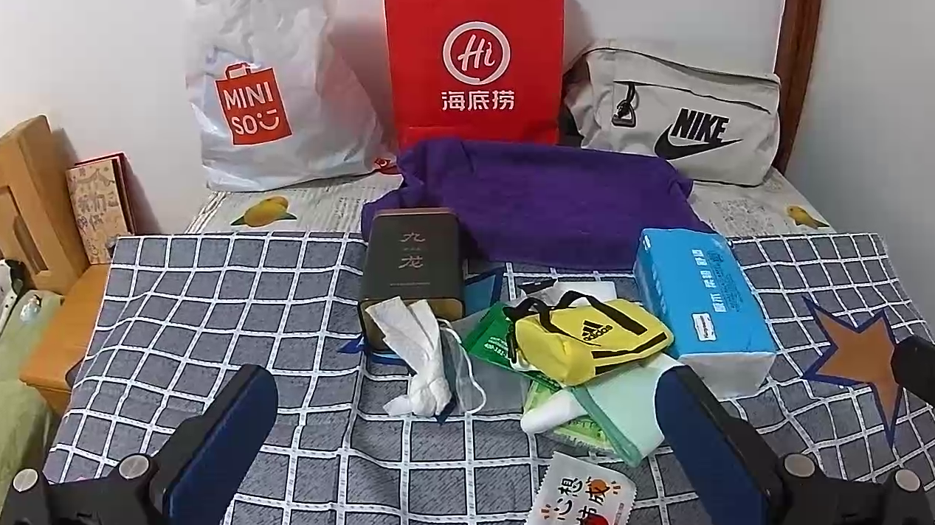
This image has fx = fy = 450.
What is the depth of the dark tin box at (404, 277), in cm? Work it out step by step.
Actual span: about 7.8 cm
Opposite edges: (362, 277), (463, 277)
Span in the image = 463 - 362 = 101 px
Depth = focal length * actual span / span in the image = 450 * 7.8 / 101 = 34.8 cm
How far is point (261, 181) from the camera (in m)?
0.56
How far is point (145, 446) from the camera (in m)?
0.26
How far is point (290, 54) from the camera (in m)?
0.45
